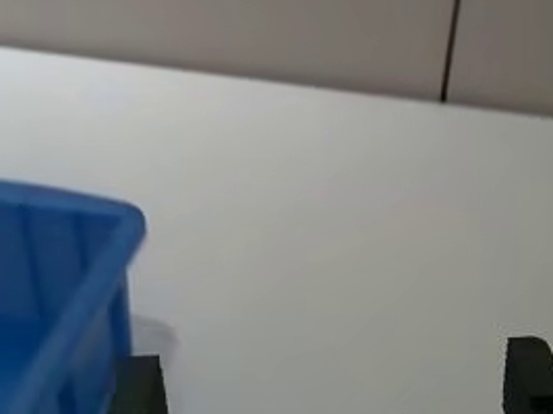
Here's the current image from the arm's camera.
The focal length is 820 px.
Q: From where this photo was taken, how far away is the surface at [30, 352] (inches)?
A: Close to 14.3 in.
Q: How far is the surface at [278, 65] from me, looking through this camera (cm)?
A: Close to 57.4 cm.
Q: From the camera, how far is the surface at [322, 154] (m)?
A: Its depth is about 0.501 m.
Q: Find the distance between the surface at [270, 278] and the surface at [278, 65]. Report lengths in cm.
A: I'd say 21.2 cm.
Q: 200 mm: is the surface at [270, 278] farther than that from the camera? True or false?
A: true
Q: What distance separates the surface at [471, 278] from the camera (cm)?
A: Estimated at 41.5 cm.
